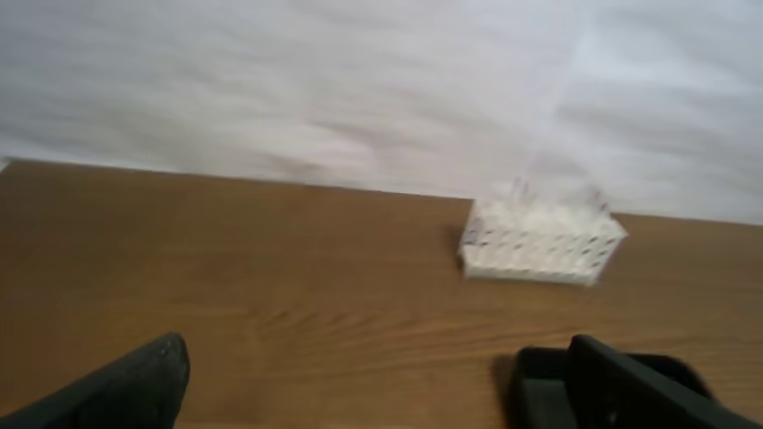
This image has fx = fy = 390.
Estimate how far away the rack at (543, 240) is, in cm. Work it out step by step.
Physical size ≈ 18.9 cm
Edges: (466, 225), (625, 236)
Size in pixels = √((625 − 466)² + (236 − 225)²) = 159 px
Depth = focal length × physical size / size in pixels = 390 × 18.9 / 159 = 46.4 cm
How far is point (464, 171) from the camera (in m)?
0.630
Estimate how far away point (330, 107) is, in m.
0.567
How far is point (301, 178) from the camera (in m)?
0.634
